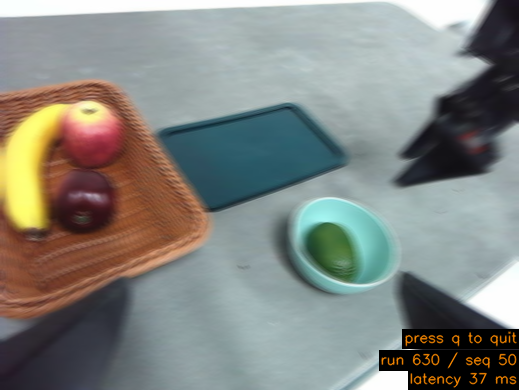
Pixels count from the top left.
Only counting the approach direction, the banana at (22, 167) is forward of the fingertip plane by 0.270 m.
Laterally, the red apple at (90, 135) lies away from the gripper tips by 0.199 m left.
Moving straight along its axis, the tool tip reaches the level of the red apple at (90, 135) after 0.310 m.
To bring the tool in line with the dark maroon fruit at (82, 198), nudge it left.
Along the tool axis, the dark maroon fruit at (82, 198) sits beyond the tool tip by 0.236 m.
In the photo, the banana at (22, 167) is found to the left of the gripper.
